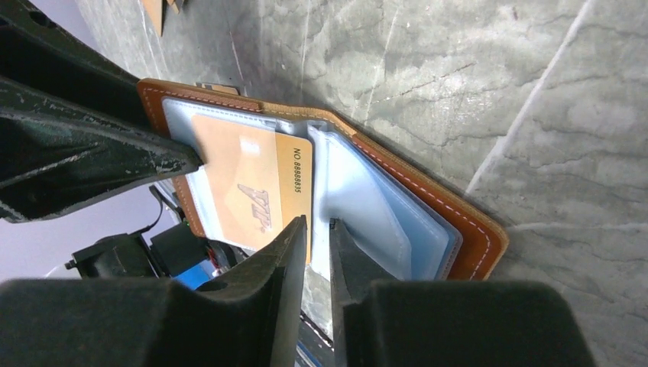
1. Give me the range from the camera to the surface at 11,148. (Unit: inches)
It's 5.4 inches away.
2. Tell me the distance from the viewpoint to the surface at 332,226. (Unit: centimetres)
That's 12.8 centimetres.
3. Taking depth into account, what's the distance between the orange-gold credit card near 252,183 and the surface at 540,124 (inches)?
Somewhere around 4.6 inches.
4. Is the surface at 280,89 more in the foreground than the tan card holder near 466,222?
no
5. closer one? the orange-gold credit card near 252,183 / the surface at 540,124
The surface at 540,124 is the nearer one.
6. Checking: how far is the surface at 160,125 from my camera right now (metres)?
Close to 0.150 metres.
